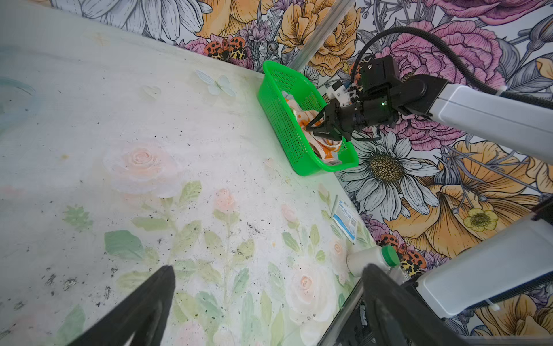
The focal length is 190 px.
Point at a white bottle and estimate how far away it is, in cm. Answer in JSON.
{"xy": [381, 256], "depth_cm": 43.0}
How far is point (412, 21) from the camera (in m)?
0.566
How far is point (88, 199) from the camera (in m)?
0.252
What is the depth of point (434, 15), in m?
0.532
